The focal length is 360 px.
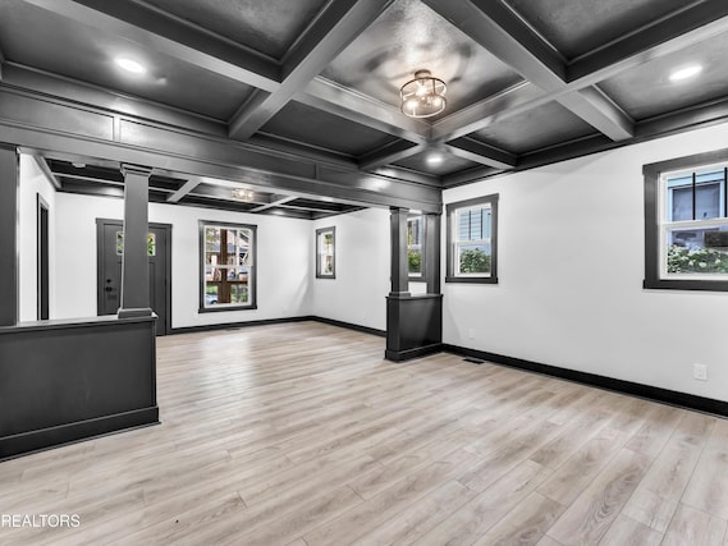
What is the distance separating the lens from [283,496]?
202cm

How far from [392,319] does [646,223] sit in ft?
9.86

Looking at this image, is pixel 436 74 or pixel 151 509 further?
pixel 436 74

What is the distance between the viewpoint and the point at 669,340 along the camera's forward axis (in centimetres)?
324

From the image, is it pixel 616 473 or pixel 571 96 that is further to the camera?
pixel 571 96

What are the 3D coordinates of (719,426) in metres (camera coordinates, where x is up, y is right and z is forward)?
(-1.21, 2.81, 2.76)

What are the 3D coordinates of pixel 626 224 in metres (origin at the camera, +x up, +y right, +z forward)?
(0.48, 2.61, 3.50)

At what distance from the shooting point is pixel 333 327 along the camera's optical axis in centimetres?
762

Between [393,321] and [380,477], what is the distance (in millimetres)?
2813

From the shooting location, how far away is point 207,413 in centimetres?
318

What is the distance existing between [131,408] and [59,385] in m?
0.50

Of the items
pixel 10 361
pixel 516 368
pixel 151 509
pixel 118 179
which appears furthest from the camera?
pixel 118 179

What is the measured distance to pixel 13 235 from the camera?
8.21 ft

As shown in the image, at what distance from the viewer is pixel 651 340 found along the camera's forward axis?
335cm

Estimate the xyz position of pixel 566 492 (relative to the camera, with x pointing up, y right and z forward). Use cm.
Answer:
(-125, 115, 201)

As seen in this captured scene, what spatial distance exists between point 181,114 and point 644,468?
432cm

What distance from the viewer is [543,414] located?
3057mm

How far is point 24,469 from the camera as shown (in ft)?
7.66

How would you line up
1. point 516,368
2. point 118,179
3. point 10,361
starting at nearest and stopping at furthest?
point 10,361
point 516,368
point 118,179

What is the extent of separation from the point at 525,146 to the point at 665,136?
49.3 inches

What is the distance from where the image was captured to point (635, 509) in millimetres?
1865

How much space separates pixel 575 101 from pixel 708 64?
82 cm

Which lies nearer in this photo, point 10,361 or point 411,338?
point 10,361
